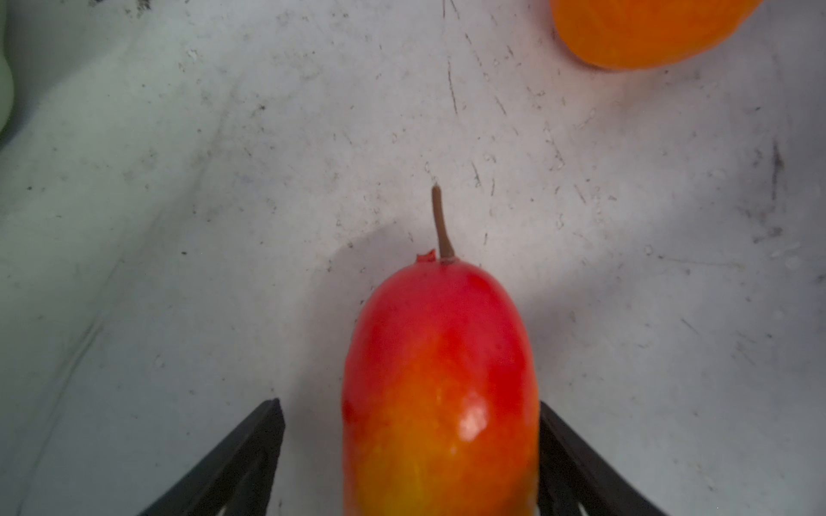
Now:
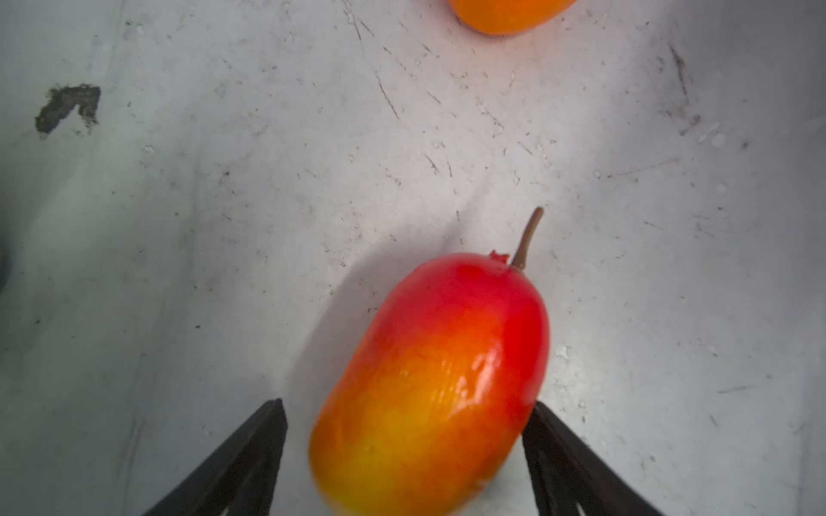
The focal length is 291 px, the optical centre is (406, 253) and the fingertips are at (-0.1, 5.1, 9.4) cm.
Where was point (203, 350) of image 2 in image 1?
[182, 279]
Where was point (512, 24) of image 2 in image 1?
[610, 58]
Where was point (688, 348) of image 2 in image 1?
[684, 470]
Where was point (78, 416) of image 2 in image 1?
[38, 298]
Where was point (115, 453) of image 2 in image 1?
[62, 349]
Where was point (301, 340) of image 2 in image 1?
[283, 308]
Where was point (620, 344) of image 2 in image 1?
[613, 437]
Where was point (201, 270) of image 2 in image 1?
[206, 197]
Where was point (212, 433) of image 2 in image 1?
[165, 366]
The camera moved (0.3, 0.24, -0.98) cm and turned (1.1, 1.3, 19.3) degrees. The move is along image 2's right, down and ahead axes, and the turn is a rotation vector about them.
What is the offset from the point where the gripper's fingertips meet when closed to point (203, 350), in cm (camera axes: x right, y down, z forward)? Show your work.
Match in image 1: (182, 279)
Lens distortion: small
With the camera's turn undone = (182, 279) rotated by (-1.1, -1.3, -19.3) degrees = (193, 360)
Disparity in x = 193 − 203 = -10 px
Pixels from centre = 193 − 406 = -213 px
Depth = (focal length × move right − pixels from centre × move ahead) ÷ disparity = (291 × 0.3 − (-213) × (-0.98)) ÷ (-10) = (87.3 − 208.74) ÷ (-10) = -121.44 ÷ (-10) = 12.1 cm
Right of the camera ≈ -8.4 cm
Down from the camera ≈ 3.8 cm
From the fingertips = (right, down, depth) − fingertips = (-8.4, 3.8, 12.1) − (-0.1, 5.1, 9.4) = (-8.3, -1.3, 2.7) cm
Is that point where the fingertips would close? no
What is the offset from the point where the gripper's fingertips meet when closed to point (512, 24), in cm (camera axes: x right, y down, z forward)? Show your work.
Match in image 1: (610, 58)
Lens distortion: small, but non-square pixels can throw off triangulation
Estimated depth ≈ 10.6 cm
Right of the camera ≈ 3.9 cm
Down from the camera ≈ -7.8 cm
From the fingertips = (right, down, depth) − fingertips = (3.9, -7.8, 10.6) − (-0.1, 5.1, 9.4) = (4.0, -12.9, 1.2) cm
Is that point where the fingertips would close? no
